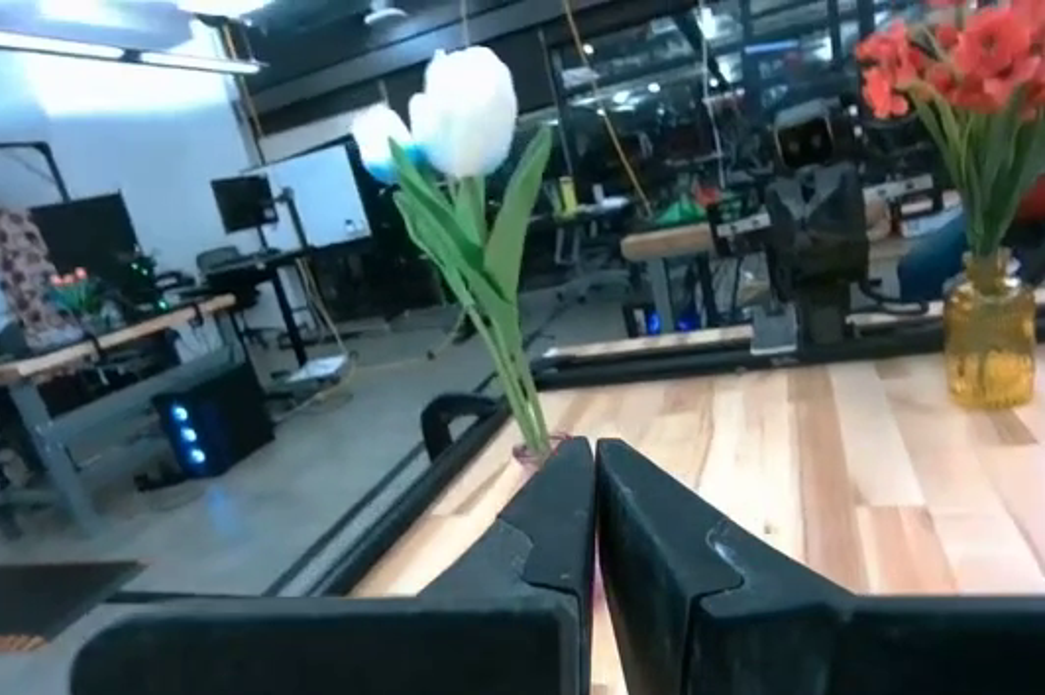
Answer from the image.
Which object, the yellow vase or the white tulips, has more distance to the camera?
Seen from the camera, of the yellow vase and the white tulips the further one is the yellow vase.
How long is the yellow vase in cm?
In the real world, the longest dimension of the yellow vase is about 12.5 centimeters.
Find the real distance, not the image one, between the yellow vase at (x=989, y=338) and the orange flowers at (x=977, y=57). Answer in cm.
The distance of the yellow vase from the orange flowers is about 22.6 centimeters.
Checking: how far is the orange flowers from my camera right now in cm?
The orange flowers have a depth from the camera of 40.8 centimeters.
